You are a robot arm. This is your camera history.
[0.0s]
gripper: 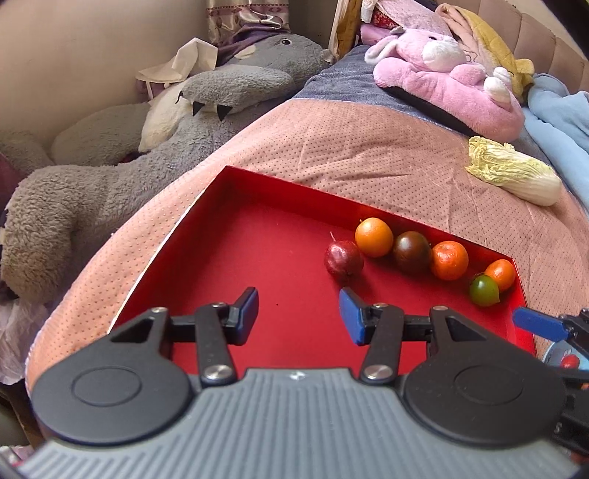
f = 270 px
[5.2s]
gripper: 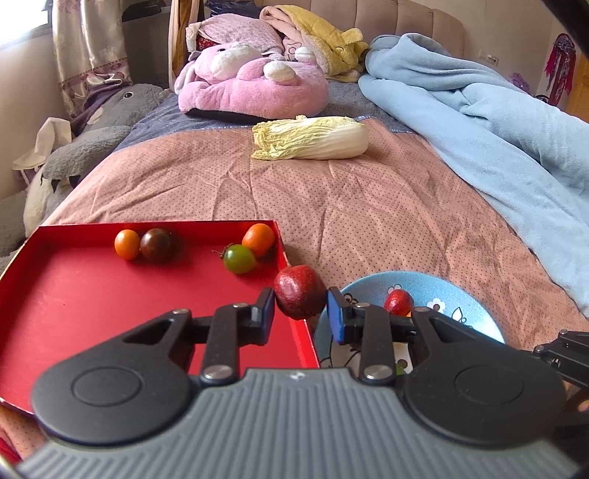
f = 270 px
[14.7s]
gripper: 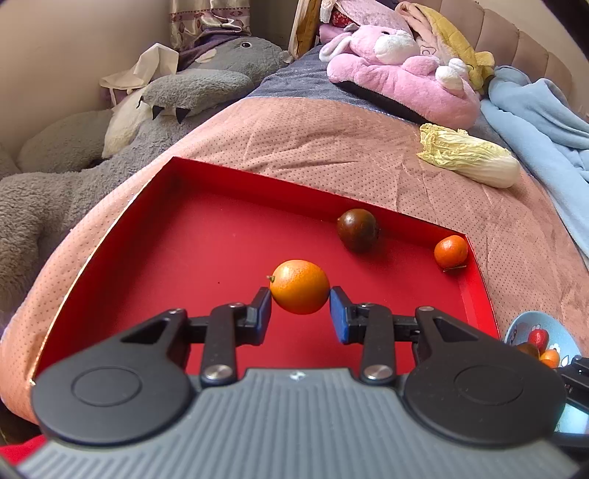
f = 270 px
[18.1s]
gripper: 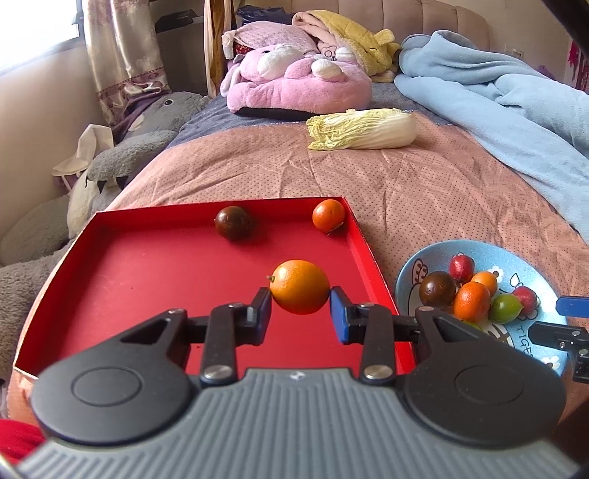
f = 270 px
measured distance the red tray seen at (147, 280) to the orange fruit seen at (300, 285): 19.7 cm.
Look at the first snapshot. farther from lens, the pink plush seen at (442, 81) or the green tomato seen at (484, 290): The pink plush.
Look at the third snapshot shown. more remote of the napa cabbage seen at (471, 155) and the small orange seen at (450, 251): The napa cabbage.
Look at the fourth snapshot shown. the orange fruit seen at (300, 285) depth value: 14.4 cm.
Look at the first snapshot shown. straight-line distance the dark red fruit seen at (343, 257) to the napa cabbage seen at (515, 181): 37.2 cm.
